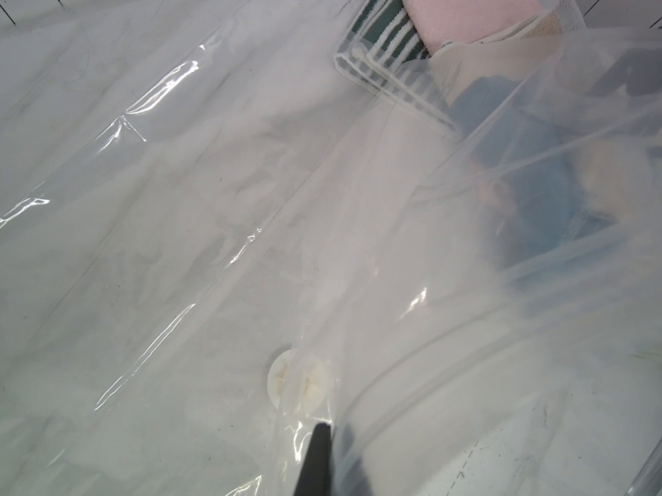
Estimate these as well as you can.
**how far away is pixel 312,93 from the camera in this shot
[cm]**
35.8

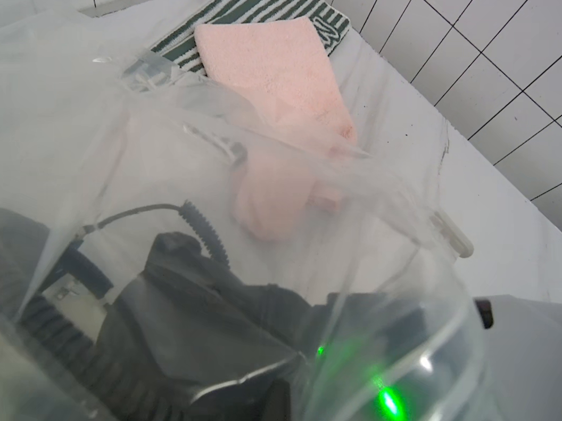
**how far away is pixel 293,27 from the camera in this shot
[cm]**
52.2

